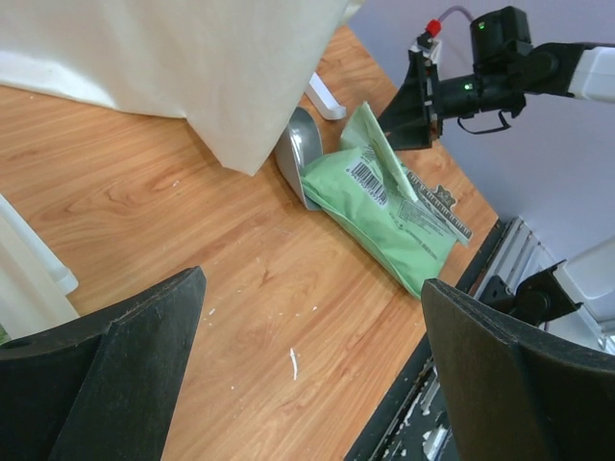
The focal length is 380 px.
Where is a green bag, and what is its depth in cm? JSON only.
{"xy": [353, 182], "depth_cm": 48.7}
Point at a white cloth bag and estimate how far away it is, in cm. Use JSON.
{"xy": [227, 66], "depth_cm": 34.8}
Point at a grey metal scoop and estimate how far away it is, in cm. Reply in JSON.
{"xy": [298, 148], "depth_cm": 50.7}
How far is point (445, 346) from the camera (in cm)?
11.9
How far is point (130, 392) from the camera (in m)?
0.092
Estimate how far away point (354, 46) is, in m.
0.744
